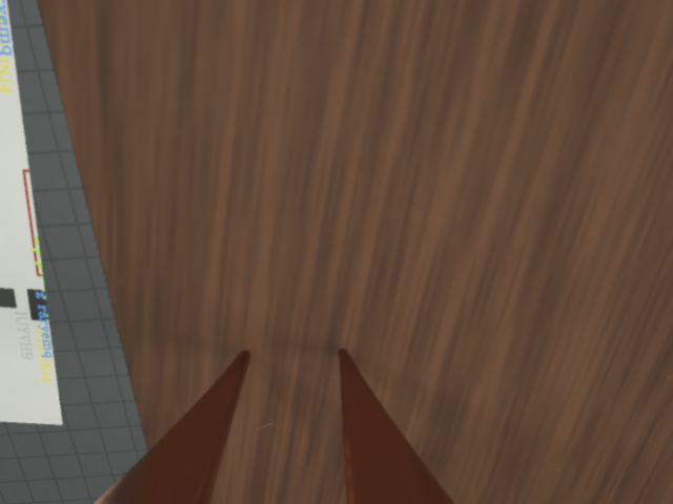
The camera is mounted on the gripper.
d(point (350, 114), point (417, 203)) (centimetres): 3
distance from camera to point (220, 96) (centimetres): 11
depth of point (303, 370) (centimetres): 13
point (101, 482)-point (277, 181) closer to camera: point (277, 181)
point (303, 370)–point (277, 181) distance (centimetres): 6
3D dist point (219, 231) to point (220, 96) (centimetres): 3
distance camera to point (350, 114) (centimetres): 11
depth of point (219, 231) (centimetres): 12
